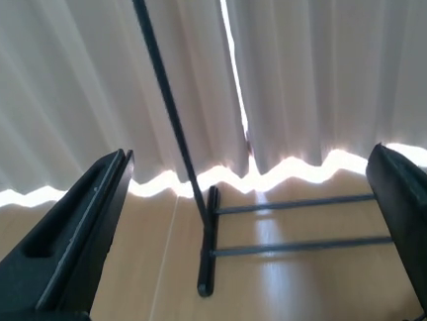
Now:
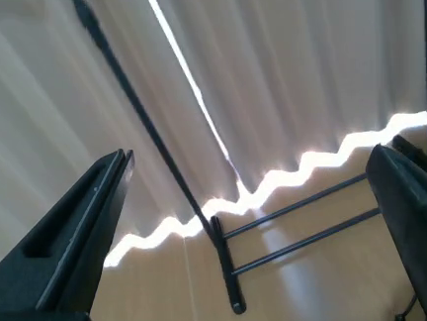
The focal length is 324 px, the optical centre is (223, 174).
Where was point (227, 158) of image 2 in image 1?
[245, 128]
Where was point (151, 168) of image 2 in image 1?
[162, 116]
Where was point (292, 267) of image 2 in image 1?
[277, 268]
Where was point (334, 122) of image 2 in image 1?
[379, 128]
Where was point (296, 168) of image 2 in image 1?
[318, 163]
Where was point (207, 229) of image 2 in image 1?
[197, 199]
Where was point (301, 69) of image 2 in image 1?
[361, 51]
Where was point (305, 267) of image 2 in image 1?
[293, 272]
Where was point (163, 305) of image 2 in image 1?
[132, 260]
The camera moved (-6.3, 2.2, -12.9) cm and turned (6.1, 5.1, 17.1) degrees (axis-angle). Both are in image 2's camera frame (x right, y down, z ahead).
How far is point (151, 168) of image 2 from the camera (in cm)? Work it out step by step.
In image 1: (162, 116)
Lens distortion: small
Corrected for the turn = (162, 116) rotated by (-6.1, -5.1, -17.1) degrees = (123, 175)
Disparity in x = 123 - 151 = -28 px
Pixels from centre = 123 - 223 = -100 px
Depth = (focal length * move right - pixels from centre * move ahead) / disparity = (324 * (-6.3) - (-100) * (-12.9)) / (-28) = (-2041.2 - 1290) / (-28) = -3331.2 / (-28) = 119.0 cm
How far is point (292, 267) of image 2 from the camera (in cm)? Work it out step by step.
In image 1: (277, 268)
Lens distortion: small
Corrected for the turn = (277, 268) rotated by (-6.1, -5.1, -17.1) degrees = (280, 288)
Disparity in y = 288 - 267 = 21 px
Pixels from centre = 288 - 174 = 114 px
Depth = (focal length * move down - pixels from centre * move ahead) / disparity = (324 * 2.2 - 114 * (-12.9)) / 21 = (712.8 - (-1470.6)) / 21 = 2183.4 / 21 = 104.0 cm
